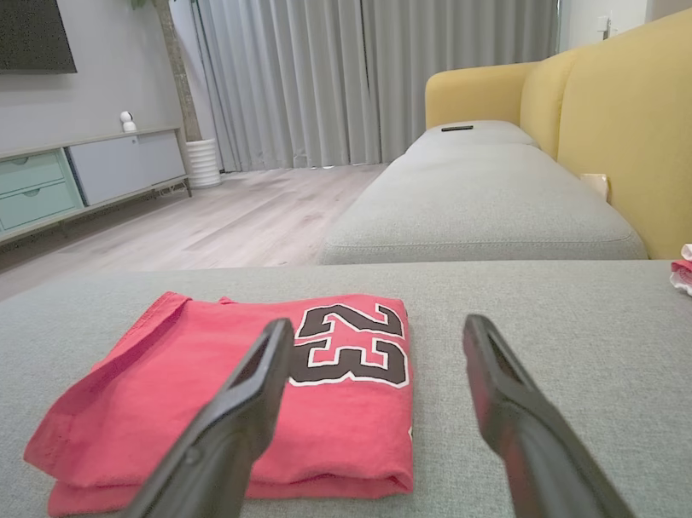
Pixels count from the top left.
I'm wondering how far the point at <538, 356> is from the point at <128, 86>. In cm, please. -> roughly 359.2 centimeters
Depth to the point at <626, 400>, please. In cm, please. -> roughly 23.7 centimeters
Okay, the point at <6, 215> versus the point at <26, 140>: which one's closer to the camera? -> the point at <6, 215>
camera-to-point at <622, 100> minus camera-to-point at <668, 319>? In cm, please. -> roughly 54.8 centimeters
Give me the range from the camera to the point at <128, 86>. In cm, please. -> roughly 318.0 centimeters
